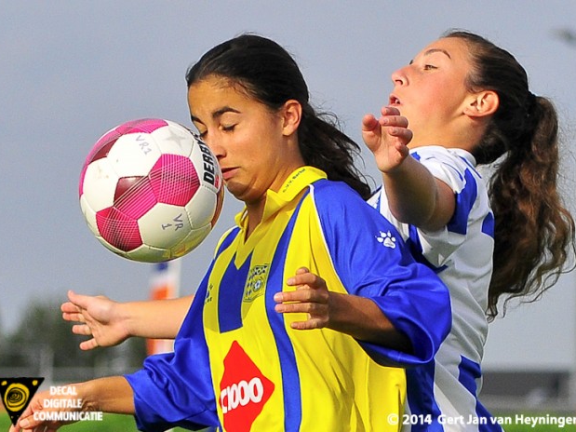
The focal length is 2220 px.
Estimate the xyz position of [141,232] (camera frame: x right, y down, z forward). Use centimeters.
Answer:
(-43, 5, 648)

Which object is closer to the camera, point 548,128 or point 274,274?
point 274,274

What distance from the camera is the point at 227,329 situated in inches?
271

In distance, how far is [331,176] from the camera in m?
7.26

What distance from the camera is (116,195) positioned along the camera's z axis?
6.52 metres

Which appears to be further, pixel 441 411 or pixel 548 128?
pixel 548 128

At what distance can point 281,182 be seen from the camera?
6.77m

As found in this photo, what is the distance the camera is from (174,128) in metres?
6.64

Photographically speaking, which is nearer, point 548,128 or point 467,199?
point 467,199

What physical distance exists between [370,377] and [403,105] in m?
1.08

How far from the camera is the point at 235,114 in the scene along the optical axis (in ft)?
21.9

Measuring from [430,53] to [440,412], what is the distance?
1.36 m

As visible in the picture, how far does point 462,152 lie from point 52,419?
5.11 ft

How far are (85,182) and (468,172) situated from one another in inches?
45.7

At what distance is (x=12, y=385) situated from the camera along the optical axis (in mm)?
8664

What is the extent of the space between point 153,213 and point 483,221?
978mm

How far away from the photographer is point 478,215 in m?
6.44

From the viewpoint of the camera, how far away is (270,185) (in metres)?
6.77

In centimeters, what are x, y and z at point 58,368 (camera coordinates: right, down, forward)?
(-390, 258, 3762)

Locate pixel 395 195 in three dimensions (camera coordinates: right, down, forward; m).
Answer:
(0.28, -0.05, 5.80)

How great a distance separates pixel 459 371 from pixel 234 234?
1.33 m
